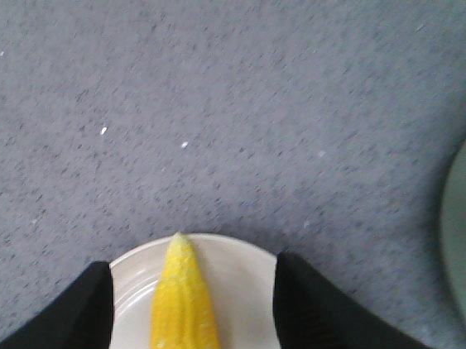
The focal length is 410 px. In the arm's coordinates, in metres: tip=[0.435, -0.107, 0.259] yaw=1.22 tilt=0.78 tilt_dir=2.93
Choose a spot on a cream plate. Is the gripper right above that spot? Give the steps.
Cream plate: pixel (247, 298)
Where the gripper would land: (217, 320)
Error right in the picture ≈ 0.020 m
Error up in the picture ≈ 0.016 m
Picture right, in the arm's axes = (cos(yaw), sin(yaw)) = (cos(1.22), sin(1.22)) = (0.344, 0.939)
Picture up, in the arm's axes = (-sin(yaw), cos(yaw)) = (-0.939, 0.344)
Move = error right × picture right + error up × picture up = 0.020 × (0.344, 0.939) + 0.016 × (-0.939, 0.344) = (-0.008, 0.024) m
Goal = tip + move = (0.435, -0.107) + (-0.008, 0.024) = (0.427, -0.083) m
Distance to move = √((-0.008)² + 0.024²) = 0.025 m
Lined up (within 0.02 m)? 0.025 ≥ 0.02, so no
